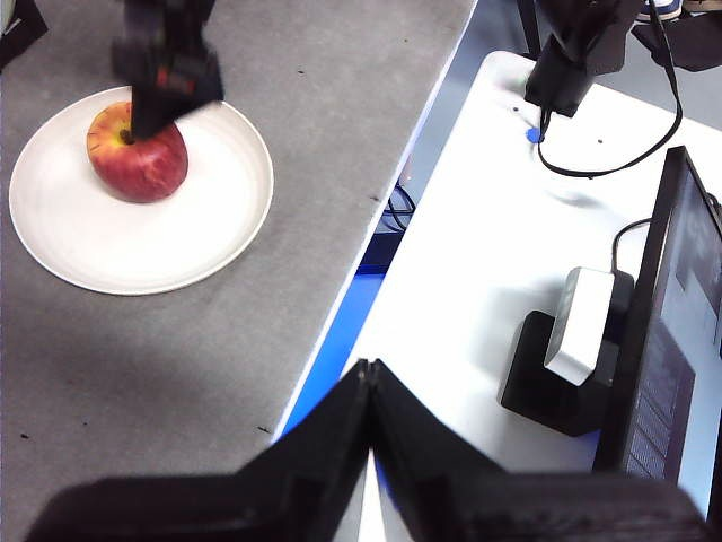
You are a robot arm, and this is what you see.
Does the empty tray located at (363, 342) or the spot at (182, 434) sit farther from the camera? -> not in frame
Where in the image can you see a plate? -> (213, 225)
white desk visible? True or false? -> true
